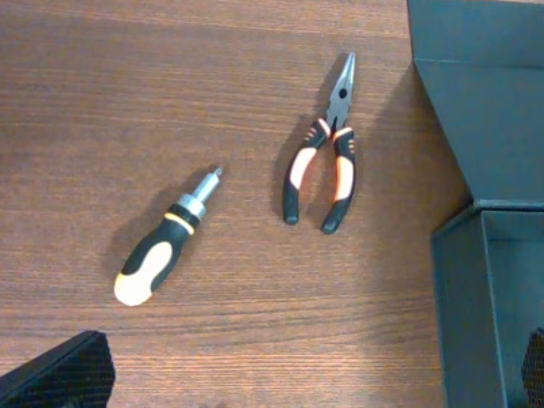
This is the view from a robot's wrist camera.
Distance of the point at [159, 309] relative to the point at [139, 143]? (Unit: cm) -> About 13.3 centimeters
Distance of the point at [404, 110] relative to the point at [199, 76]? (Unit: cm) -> About 18.1 centimeters
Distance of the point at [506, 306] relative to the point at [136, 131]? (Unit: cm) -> About 32.7 centimeters
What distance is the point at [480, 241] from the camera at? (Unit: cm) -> About 27.0 centimeters
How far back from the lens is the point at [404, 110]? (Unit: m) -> About 0.380 meters
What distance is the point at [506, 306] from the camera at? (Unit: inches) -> About 13.0 inches
